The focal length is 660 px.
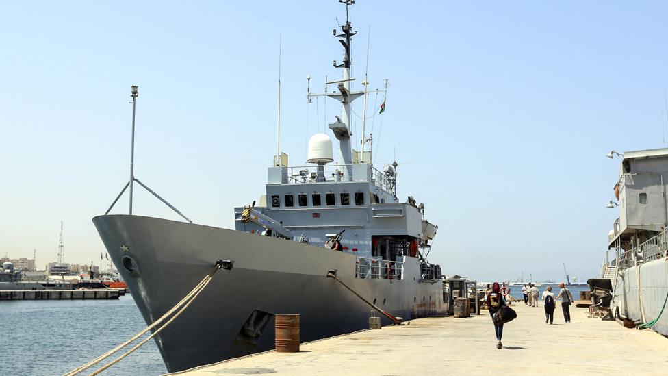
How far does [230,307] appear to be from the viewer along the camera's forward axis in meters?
15.3

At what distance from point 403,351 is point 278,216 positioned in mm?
12345

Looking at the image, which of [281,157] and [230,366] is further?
[281,157]

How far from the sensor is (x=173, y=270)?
13.9 meters

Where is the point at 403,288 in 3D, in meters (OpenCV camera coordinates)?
(2.74, 3.97, 26.00)

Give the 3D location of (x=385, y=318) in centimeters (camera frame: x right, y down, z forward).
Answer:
(188, 476, 2402)

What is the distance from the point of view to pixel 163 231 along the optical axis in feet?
44.8

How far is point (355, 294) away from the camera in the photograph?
62.0 ft

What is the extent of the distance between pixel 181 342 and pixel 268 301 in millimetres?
2662

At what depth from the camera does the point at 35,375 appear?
24.6m

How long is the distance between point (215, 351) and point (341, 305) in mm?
5679

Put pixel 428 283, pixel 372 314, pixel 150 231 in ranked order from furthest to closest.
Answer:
pixel 428 283 → pixel 372 314 → pixel 150 231

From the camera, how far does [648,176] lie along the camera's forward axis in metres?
26.0

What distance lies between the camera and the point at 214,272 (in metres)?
14.4

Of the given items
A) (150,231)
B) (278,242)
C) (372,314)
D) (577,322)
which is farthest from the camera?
(577,322)

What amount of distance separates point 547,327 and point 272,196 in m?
10.9

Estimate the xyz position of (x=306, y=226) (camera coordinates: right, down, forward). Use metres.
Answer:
(-1.02, 1.45, 24.92)

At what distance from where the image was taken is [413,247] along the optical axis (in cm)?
2789

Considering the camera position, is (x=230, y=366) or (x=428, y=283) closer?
(x=230, y=366)

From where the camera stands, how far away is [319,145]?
85.5 feet

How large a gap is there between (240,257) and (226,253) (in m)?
0.45

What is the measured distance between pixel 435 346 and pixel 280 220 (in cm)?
1142
